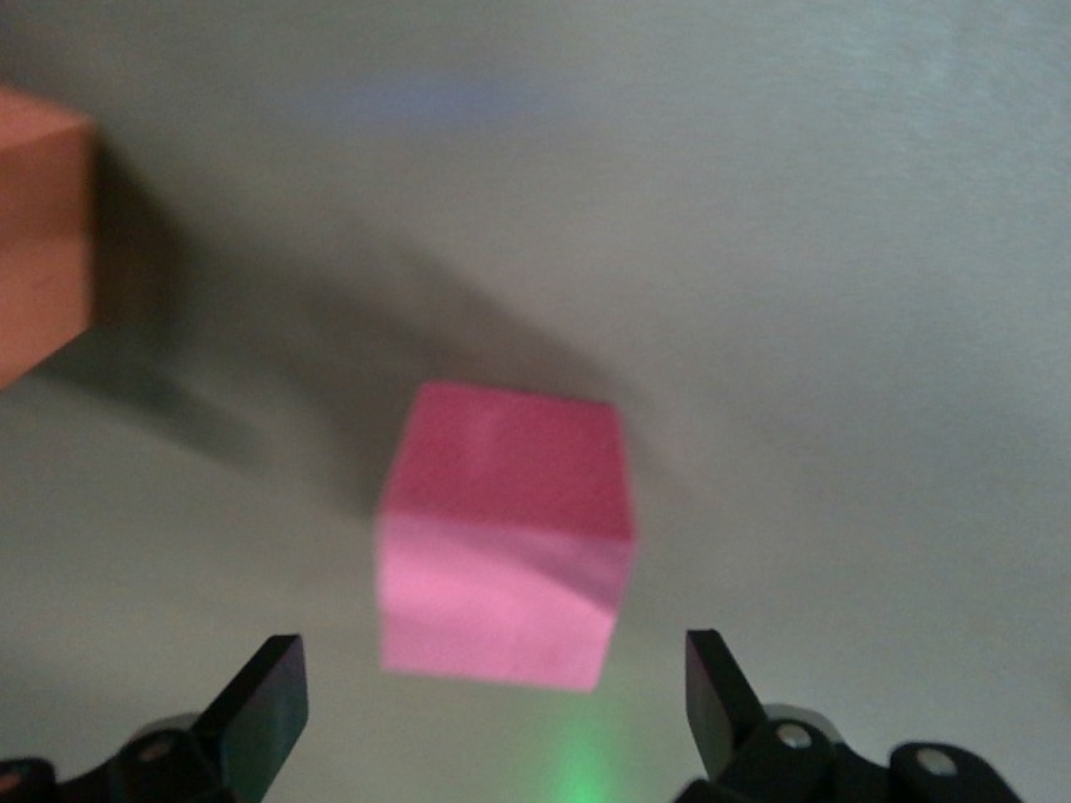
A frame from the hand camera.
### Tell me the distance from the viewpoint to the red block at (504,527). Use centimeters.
Somewhere near 14.8 centimeters.

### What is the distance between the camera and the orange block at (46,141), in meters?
Looks like 0.146 meters.

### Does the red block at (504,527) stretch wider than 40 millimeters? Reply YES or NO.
YES

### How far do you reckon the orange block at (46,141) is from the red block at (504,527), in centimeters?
The distance is about 13.7 centimeters.

